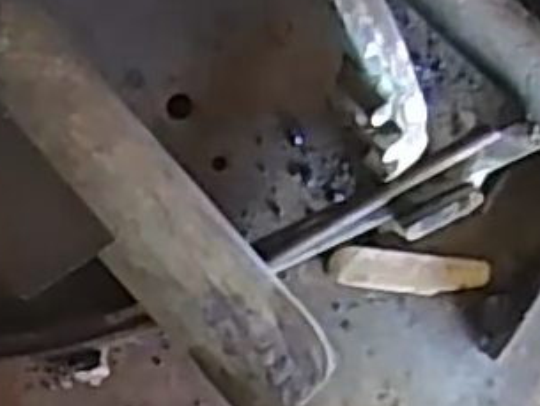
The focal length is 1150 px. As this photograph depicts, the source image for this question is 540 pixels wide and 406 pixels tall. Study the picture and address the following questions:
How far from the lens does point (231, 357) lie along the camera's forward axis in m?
0.300

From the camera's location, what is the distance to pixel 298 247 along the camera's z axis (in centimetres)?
32.5

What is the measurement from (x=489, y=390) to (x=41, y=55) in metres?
0.173

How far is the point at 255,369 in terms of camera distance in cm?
30.2

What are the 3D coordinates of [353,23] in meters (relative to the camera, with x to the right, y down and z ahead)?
(0.017, -0.037, 0.244)

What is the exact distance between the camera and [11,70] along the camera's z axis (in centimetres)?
28.4

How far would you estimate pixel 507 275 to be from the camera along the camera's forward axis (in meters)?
0.359

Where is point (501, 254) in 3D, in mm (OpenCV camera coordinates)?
(70, 16, 360)

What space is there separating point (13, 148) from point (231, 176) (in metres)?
0.118

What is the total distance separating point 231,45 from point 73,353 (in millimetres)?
102

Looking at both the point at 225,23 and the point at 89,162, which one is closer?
the point at 89,162

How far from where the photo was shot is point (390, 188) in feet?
1.055

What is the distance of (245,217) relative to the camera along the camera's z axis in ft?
1.137

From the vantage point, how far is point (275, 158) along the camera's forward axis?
1.137 feet

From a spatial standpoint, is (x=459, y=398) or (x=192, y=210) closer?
(x=192, y=210)

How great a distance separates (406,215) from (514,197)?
0.050m

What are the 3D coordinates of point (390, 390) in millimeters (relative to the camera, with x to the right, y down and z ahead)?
(36, 57, 357)

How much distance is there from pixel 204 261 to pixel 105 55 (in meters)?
0.077

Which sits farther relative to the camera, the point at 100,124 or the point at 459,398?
the point at 459,398

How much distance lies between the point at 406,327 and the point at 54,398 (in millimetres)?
109

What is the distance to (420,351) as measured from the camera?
35.8 centimetres
